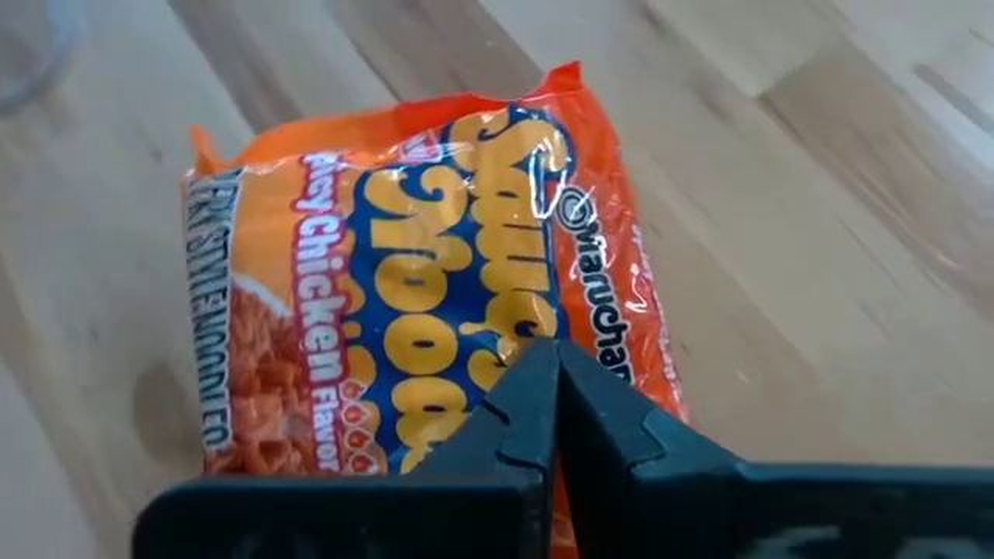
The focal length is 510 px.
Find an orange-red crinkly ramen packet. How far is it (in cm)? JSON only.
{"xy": [412, 232], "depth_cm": 10.8}
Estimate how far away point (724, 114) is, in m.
0.150
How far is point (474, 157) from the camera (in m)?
0.115
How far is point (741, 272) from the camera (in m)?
0.138
